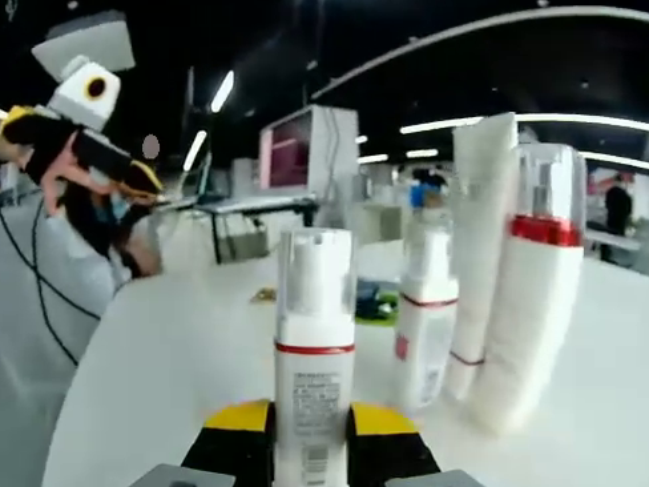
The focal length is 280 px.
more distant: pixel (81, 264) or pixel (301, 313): Pixel (81, 264)
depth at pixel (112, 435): 11.2 centimeters
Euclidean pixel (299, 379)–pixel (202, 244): 176.4 centimeters
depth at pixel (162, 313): 32.1 centimeters
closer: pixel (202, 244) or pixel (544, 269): Pixel (544, 269)
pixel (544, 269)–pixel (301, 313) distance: 11.3 centimeters
